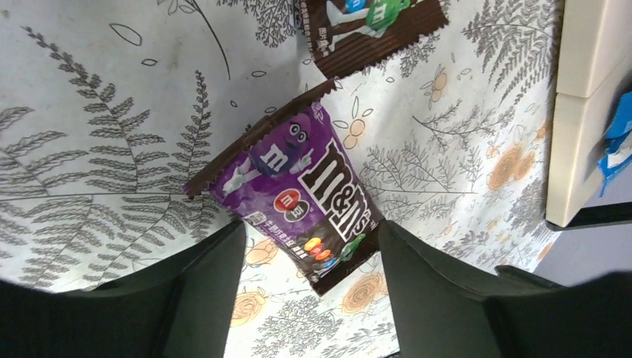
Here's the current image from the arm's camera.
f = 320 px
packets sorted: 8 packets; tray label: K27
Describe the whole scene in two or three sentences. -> A small purple and brown M&M's packet lies on a pale surface printed with ferns and other plants, with dark gripper fingers reaching in from the bottom. Part of another brown packet shows at the top. At the right is the edge of a cream-coloured object with something bright blue beside it.
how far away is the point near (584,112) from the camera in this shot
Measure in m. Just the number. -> 0.25
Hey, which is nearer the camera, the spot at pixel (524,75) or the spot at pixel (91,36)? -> spot at pixel (91,36)
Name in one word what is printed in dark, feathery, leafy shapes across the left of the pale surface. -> Ferns
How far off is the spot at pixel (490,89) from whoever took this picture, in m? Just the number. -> 0.21
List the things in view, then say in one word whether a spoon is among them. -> No
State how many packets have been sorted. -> 8 packets
